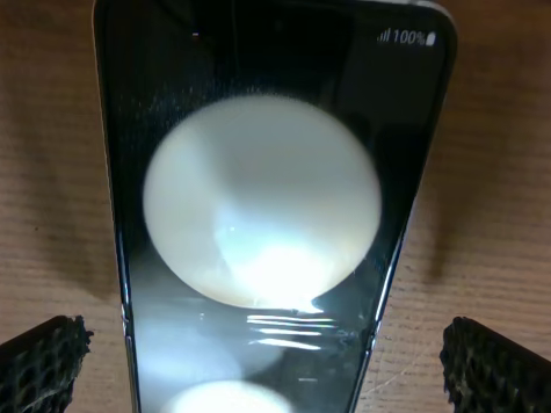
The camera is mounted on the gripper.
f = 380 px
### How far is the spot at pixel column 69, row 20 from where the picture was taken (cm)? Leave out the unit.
7.7

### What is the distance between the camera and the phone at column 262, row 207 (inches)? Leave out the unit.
3.4

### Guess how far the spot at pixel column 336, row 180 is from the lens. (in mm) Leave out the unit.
85

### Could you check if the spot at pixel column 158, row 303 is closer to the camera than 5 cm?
Nope.

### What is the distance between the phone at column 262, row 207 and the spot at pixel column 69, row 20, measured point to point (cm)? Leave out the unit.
5.7

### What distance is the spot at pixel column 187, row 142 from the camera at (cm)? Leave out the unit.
8.0

